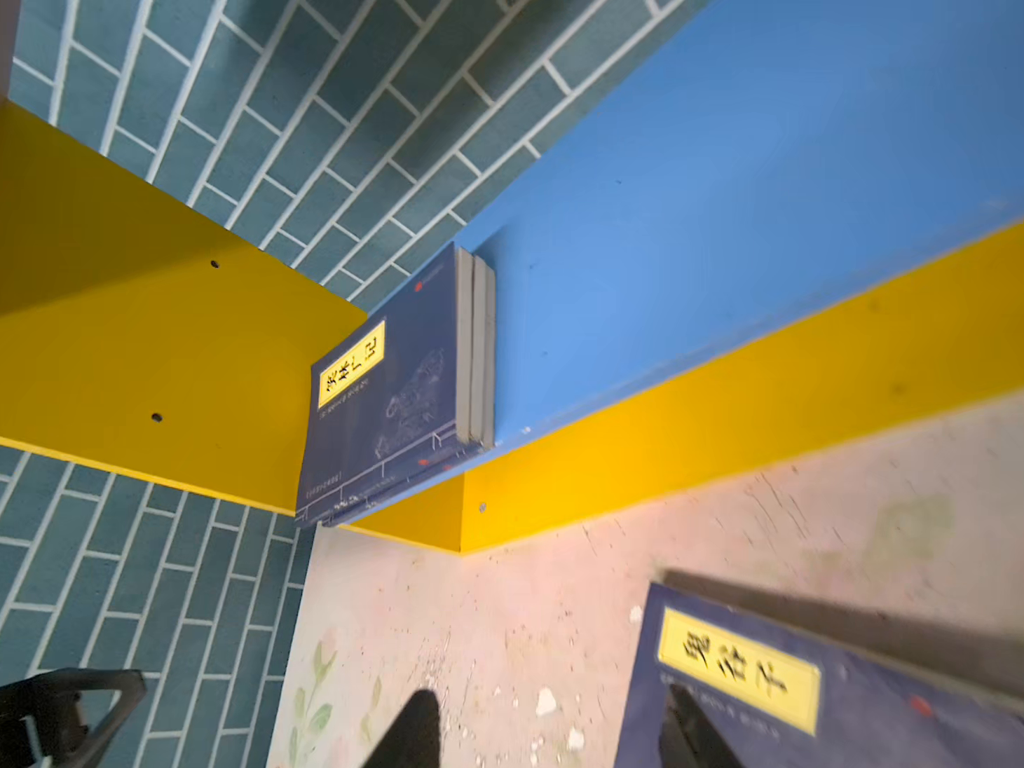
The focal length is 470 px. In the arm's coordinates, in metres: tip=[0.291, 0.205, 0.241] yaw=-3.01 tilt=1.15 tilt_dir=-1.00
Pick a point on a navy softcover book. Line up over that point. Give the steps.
Navy softcover book: pixel (877, 755)
Spot straight below the gripper: (837, 715)
Offset right in the picture ≈ 0.012 m
Offset up in the picture ≈ -0.016 m
Picture right, in the arm's axes = (cos(yaw), sin(yaw)) = (cos(-3.01), sin(-3.01)) = (-0.991, -0.131)
Picture up, in the arm's axes = (-sin(yaw), cos(yaw)) = (0.131, -0.991)
Move = offset right · picture right + offset up · picture up = 0.012 · (-0.991, -0.131) + (-0.016) · (0.131, -0.991) = (-0.014, 0.014) m
New position = tip + move = (0.291, 0.205) + (-0.014, 0.014) = (0.277, 0.219) m
Distance to move = √((-0.014)² + 0.014²) = 0.01980 m
Lined up already (within 0.02 m)? 0.01980 < 0.02, so yes
